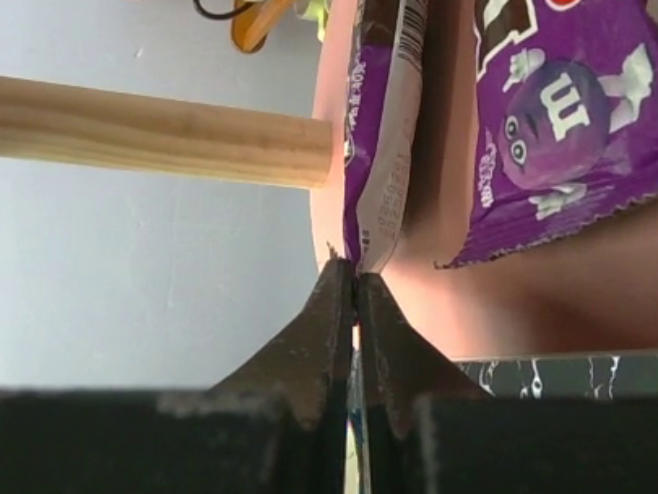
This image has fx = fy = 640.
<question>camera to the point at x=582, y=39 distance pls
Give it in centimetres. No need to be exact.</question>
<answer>About 9cm.</answer>
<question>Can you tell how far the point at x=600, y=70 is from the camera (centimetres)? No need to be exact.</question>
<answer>About 9cm.</answer>
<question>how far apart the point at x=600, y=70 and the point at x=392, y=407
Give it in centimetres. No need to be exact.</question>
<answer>About 6cm.</answer>
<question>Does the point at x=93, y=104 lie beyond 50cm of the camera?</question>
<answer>No.</answer>
